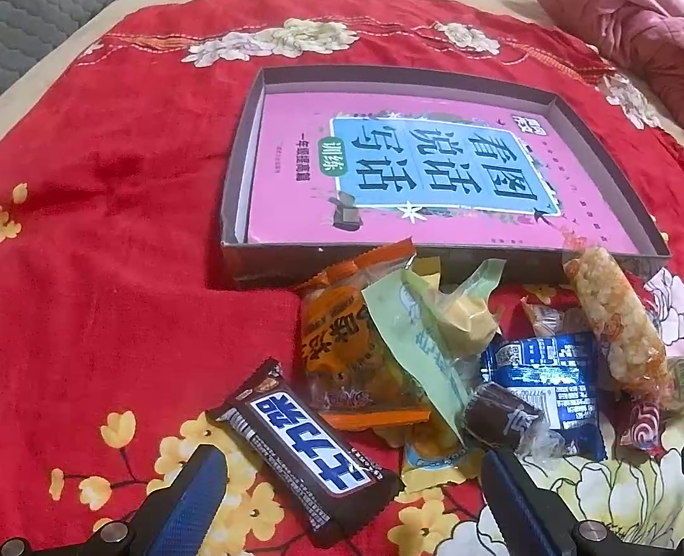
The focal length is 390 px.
Q1. Where in the image can you see an orange pack?
A1. 347,350

Q2. Find a red flowered cloth and give the pixel.
A2. 66,292

Q3. Camera-to-blue pack range?
A3. about 16.7 centimetres

